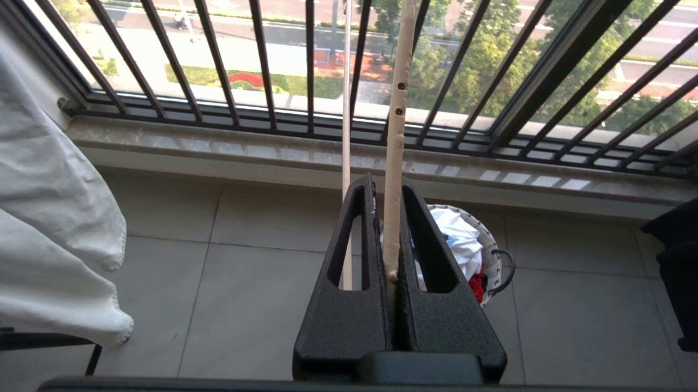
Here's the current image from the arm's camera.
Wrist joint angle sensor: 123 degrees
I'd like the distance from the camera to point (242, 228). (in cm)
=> around 140 centimetres
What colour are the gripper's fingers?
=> Black
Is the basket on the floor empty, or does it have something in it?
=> It has something in it
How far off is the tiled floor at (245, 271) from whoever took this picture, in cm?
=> around 134 centimetres
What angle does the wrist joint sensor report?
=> The wrist joint sensor reports 123 degrees.
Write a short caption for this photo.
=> A black gripper points toward a barred window above a tiled floor, with a basket of cloth nearby.
